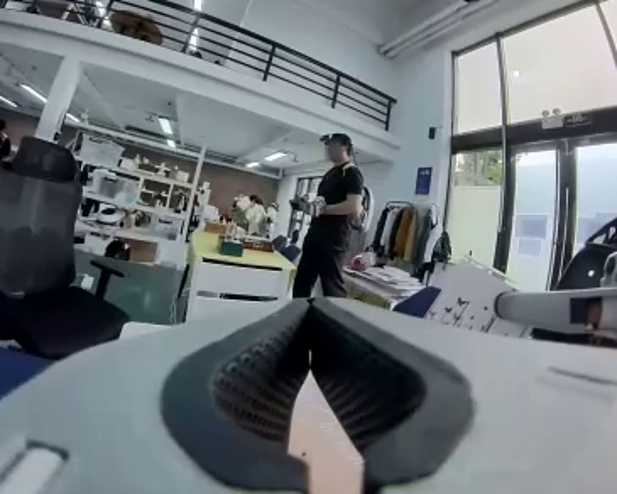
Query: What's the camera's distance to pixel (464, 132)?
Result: Around 3.46 m
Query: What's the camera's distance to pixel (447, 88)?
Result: Around 3.49 m
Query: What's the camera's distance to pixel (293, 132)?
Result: Around 4.09 m
